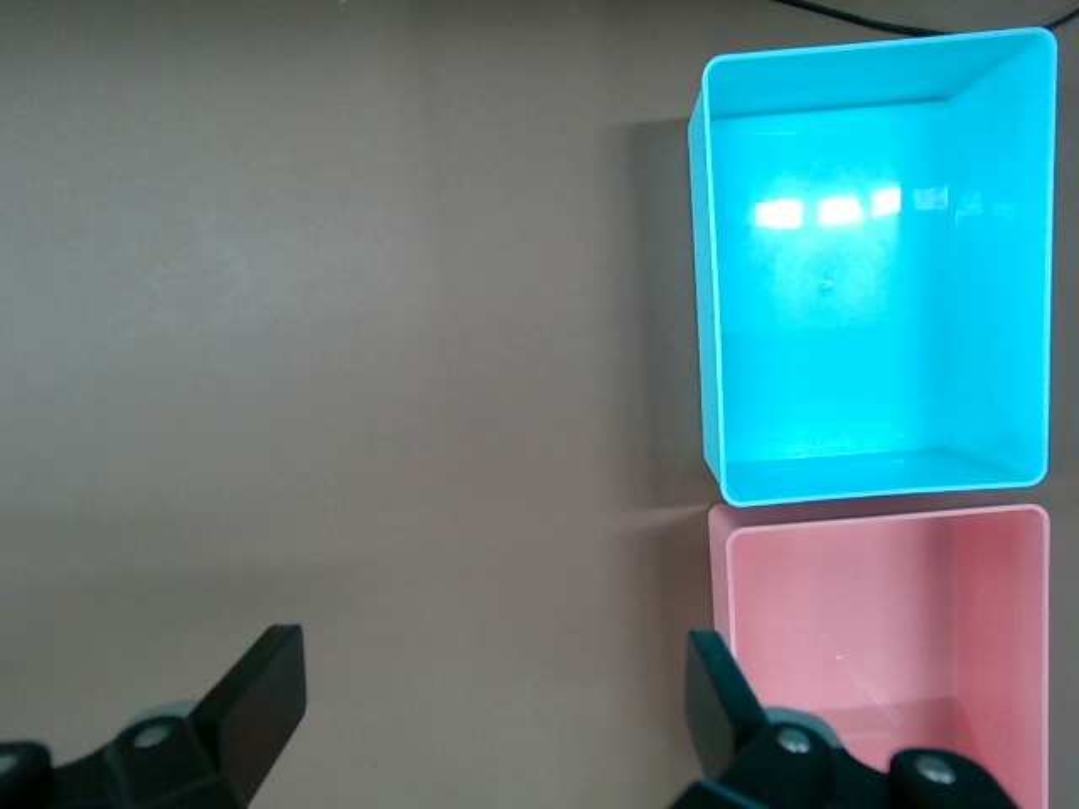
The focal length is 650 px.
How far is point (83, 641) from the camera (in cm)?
61.2
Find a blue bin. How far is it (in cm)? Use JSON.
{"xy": [874, 177], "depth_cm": 55.3}
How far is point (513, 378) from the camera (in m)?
0.58
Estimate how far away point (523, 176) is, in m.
0.56
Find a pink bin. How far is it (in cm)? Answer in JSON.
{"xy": [897, 627], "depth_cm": 59.5}
